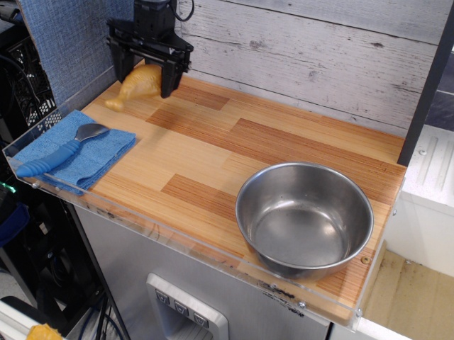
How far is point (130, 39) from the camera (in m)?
0.49
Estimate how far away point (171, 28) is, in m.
0.48
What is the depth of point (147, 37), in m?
0.46
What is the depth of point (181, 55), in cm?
46.5
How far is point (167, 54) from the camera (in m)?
0.48
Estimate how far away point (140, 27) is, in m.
0.45
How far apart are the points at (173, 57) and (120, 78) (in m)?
0.08
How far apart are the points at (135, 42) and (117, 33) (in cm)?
2.1
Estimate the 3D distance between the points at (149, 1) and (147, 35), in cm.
4.0
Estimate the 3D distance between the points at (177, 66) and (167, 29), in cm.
4.3
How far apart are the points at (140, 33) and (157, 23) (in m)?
0.02
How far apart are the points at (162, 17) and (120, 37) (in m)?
0.06
